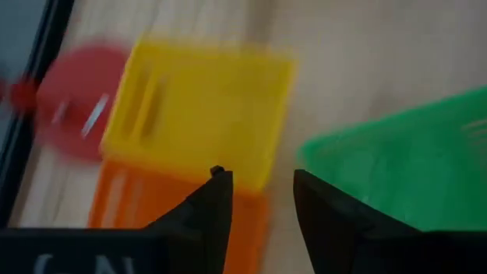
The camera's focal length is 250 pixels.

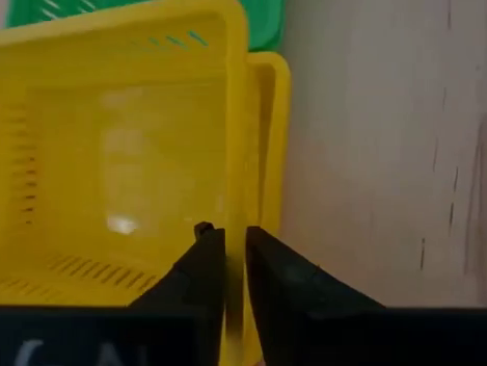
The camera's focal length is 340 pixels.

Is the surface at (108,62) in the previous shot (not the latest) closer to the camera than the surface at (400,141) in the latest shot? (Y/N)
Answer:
N
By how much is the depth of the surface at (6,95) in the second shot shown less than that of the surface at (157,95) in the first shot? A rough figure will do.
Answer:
0.11 m
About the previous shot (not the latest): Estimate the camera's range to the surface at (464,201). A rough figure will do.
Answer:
about 0.21 m
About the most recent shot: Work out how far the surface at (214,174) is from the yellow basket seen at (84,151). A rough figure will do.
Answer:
about 0.08 m
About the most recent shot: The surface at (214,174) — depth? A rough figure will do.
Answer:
about 0.15 m
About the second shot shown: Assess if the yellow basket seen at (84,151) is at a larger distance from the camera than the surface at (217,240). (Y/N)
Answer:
Y
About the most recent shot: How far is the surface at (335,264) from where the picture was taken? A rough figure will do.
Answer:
about 0.17 m
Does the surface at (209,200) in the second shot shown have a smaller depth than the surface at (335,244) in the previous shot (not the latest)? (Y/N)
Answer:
N
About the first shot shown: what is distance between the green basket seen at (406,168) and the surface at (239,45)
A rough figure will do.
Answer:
about 0.21 m
